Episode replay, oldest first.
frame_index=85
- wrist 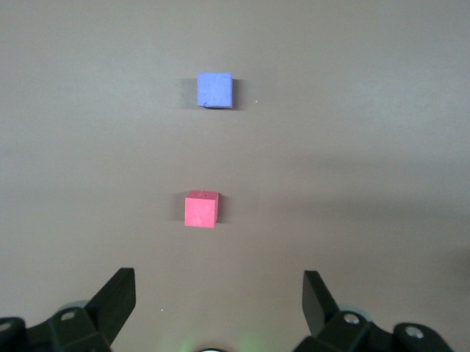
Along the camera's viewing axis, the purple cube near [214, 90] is 51.8cm out.
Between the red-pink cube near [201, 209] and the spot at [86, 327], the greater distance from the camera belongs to the red-pink cube near [201, 209].
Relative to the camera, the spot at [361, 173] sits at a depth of 59.7cm.
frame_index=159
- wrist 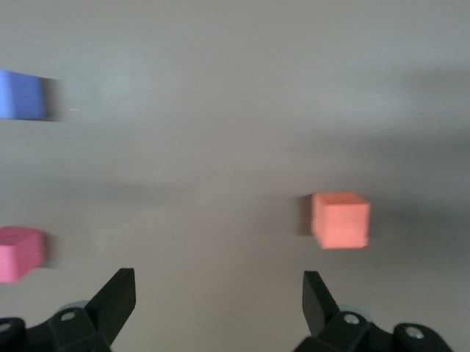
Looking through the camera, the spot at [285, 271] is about 46.6cm away.
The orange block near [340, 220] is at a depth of 38.4cm.
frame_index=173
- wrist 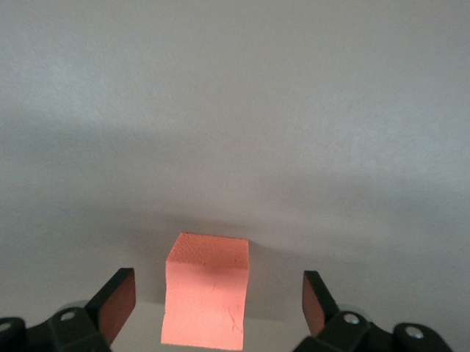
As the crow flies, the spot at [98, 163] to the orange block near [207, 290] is 13.9cm.
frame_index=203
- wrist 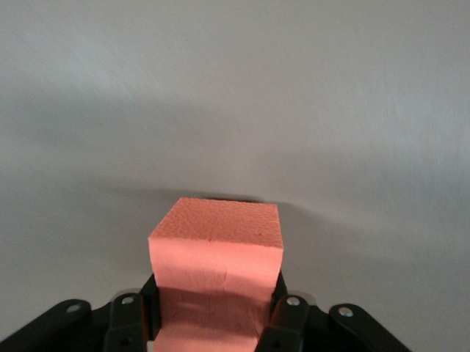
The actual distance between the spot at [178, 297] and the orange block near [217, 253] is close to 3.1cm.
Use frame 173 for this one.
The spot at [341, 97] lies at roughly 22.7cm from the camera.
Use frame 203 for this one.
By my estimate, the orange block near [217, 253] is 12.0cm from the camera.
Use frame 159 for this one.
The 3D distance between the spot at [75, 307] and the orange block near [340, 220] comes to 34.0cm.
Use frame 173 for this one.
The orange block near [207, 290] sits 19.0cm from the camera.
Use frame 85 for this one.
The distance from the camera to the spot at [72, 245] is 65.6cm.
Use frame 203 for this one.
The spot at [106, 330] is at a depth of 10.4cm.
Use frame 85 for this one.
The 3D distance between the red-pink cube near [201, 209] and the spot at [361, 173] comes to 34.2cm.
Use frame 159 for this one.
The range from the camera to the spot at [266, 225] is 44.8cm.
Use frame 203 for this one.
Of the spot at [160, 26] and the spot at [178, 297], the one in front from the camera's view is the spot at [178, 297].
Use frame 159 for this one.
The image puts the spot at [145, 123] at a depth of 41.4cm.
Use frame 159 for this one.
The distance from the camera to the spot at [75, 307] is 11.1cm.
